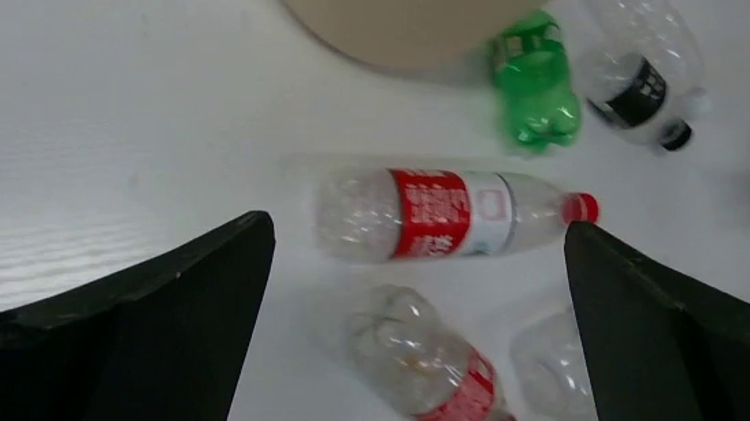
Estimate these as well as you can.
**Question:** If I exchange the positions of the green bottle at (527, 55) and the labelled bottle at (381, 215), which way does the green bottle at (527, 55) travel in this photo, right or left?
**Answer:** Left

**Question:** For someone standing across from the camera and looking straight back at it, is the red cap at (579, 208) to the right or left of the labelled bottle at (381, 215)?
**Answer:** Left

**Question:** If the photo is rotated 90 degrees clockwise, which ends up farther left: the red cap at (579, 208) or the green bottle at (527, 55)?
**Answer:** The red cap

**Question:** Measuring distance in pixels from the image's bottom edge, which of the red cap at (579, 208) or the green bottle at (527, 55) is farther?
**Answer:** The green bottle

